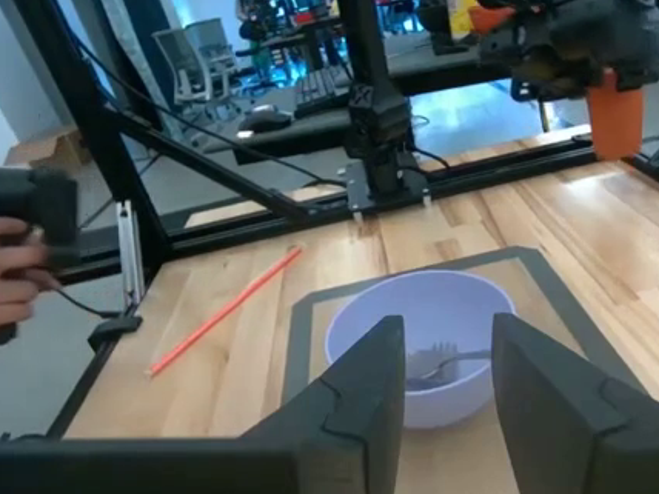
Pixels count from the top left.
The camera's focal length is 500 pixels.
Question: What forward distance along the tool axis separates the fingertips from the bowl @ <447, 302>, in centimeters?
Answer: About 30.7 centimeters.

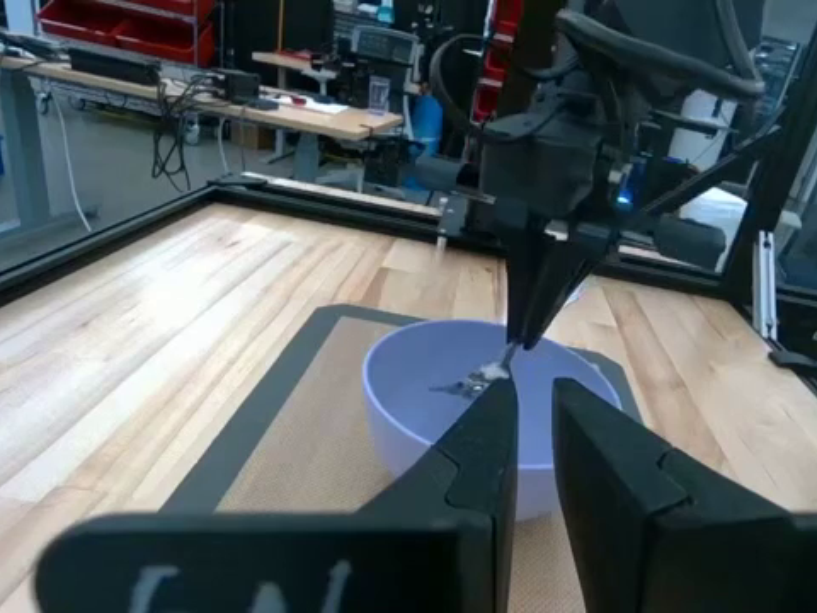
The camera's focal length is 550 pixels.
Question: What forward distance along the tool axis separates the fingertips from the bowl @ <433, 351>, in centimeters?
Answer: About 24.1 centimeters.

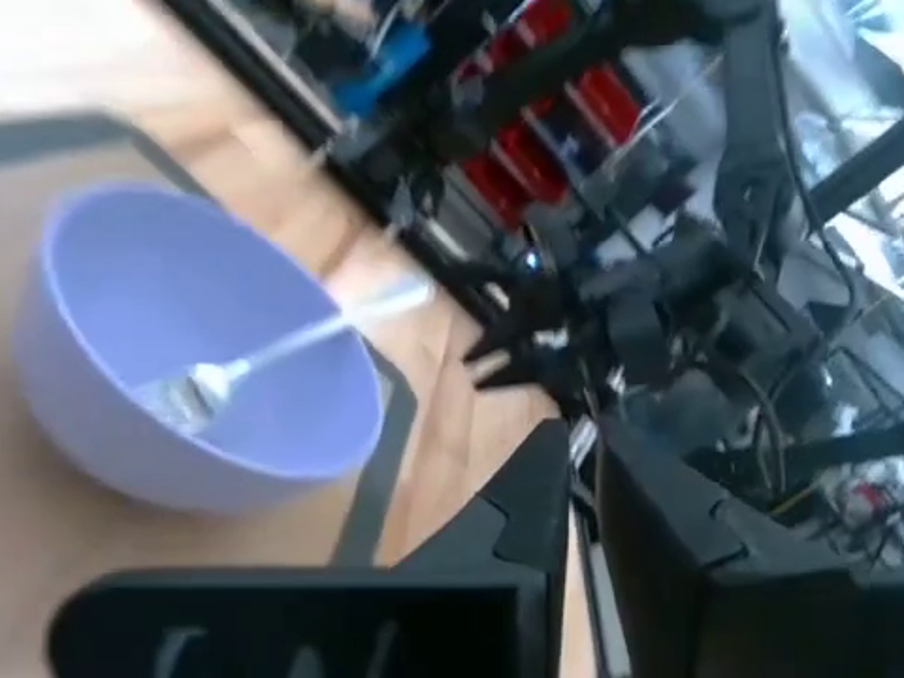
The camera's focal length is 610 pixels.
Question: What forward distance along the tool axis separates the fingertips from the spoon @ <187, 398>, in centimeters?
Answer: About 15.2 centimeters.

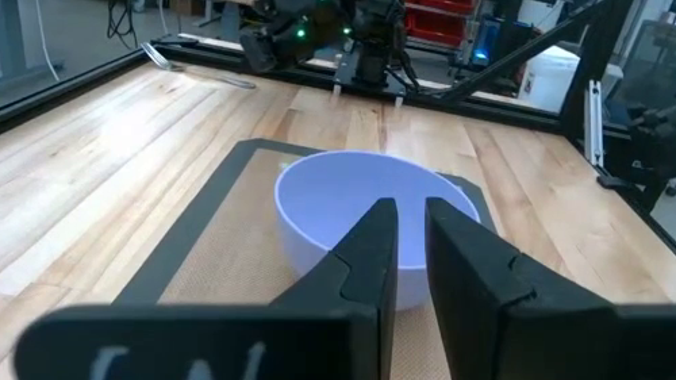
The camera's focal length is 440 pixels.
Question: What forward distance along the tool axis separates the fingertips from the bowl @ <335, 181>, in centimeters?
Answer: About 24.2 centimeters.

